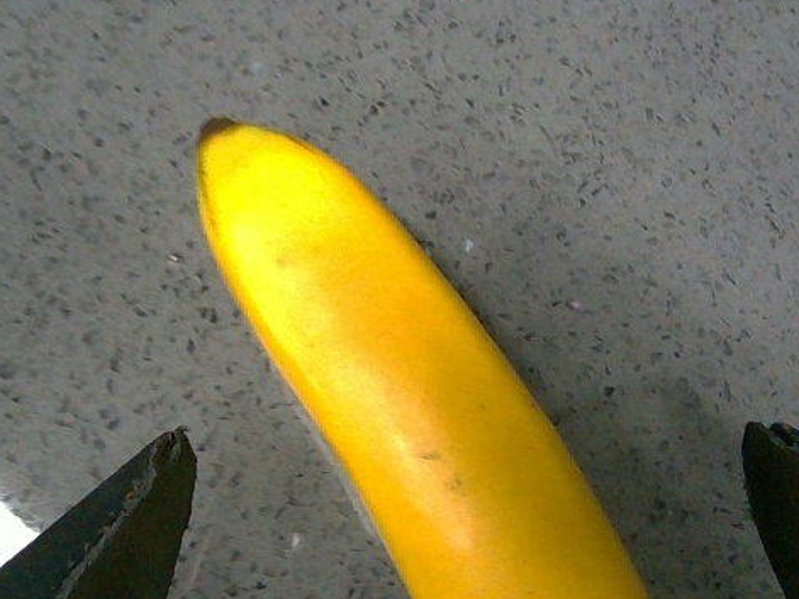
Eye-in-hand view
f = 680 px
**can u tell if the banana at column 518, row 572 is left or right of gripper**
right

**Does the hand have to go higher or lower in its camera image to point at the banana?**
down

**Can you tell how far the banana is from the camera?**
10.0 cm

